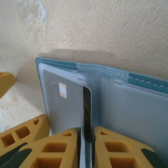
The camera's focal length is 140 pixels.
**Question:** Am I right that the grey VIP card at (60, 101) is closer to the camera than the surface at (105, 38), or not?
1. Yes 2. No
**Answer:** 2

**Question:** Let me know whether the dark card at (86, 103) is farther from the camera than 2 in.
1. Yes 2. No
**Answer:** 1

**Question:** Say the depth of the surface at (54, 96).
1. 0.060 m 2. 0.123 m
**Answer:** 2

